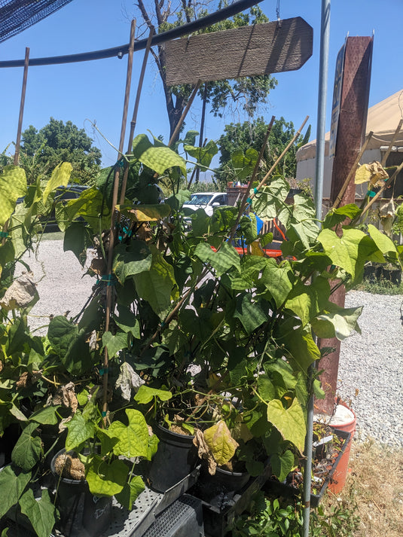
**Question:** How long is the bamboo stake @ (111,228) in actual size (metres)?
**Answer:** 1.23m

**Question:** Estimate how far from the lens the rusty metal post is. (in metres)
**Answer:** 2.81m

